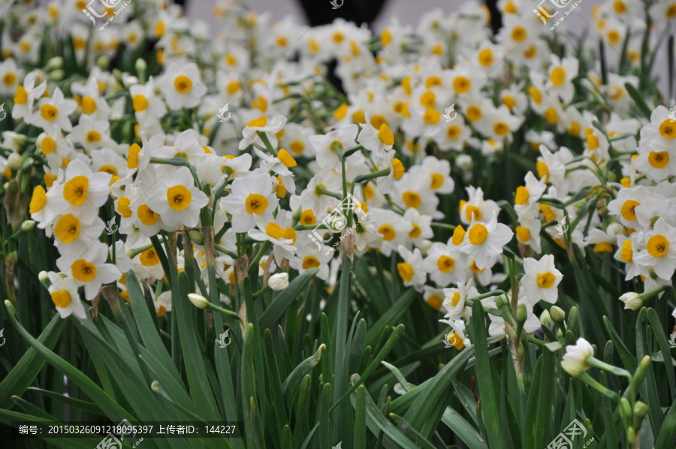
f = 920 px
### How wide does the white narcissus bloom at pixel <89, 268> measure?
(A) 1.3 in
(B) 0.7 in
(A) 1.3 in

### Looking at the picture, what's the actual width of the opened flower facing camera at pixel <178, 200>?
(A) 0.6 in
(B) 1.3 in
(B) 1.3 in

